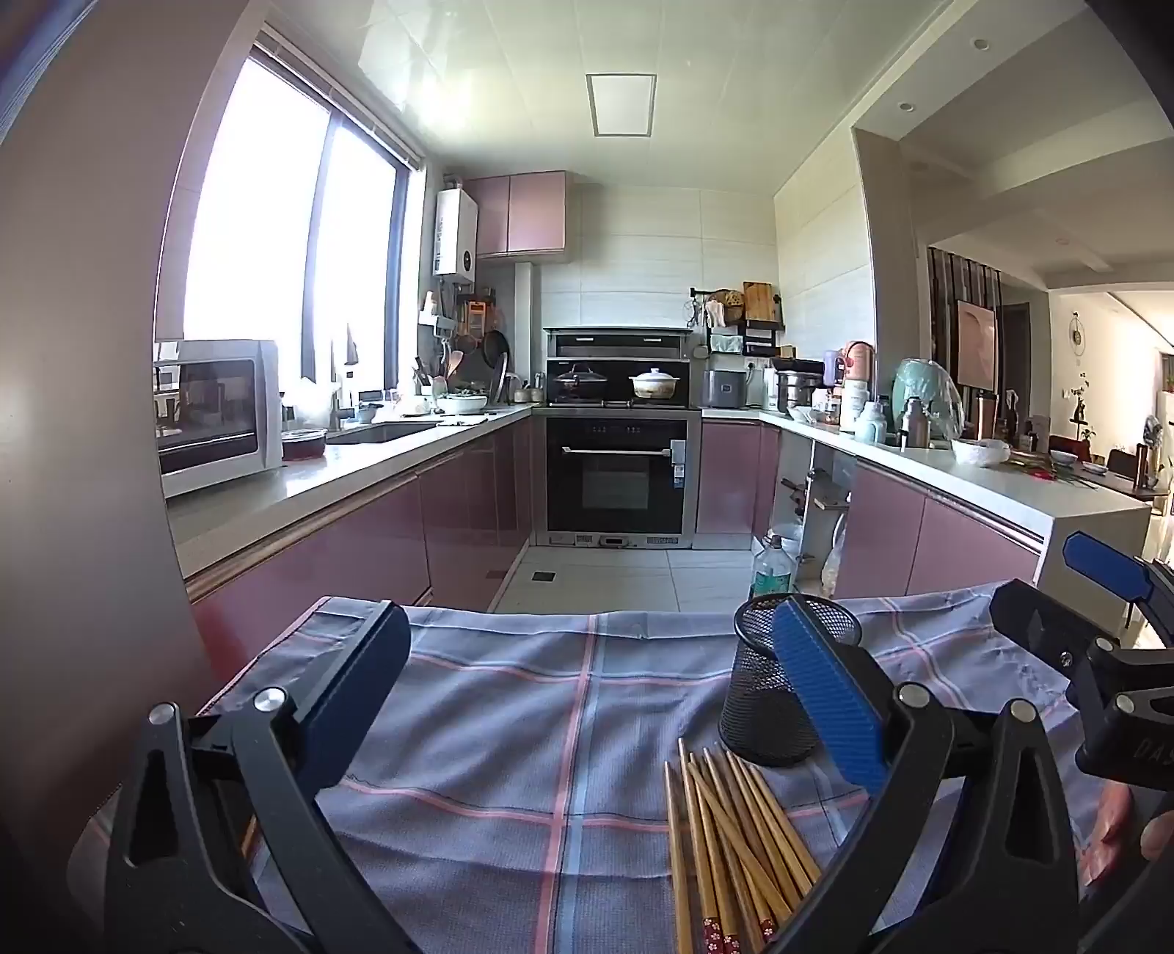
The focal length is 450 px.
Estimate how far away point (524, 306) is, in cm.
275.8
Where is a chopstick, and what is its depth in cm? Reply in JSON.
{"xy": [670, 803], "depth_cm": 22.1}
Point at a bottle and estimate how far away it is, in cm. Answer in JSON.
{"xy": [772, 564], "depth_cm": 176.7}
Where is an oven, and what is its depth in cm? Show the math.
Position in the image: (621, 468)
Endpoints: (543, 475), (697, 479)
Span in the image = √((697 − 543)² + (479 − 475)²) = 154 px
Actual span ≈ 84.5 cm
Depth = focal length × actual span / span in the image = 450 × 84.5 / 154 = 246.9 cm
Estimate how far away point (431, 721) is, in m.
0.286
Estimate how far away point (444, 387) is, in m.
2.241
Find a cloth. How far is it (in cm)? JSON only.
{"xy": [499, 803], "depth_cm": 22.0}
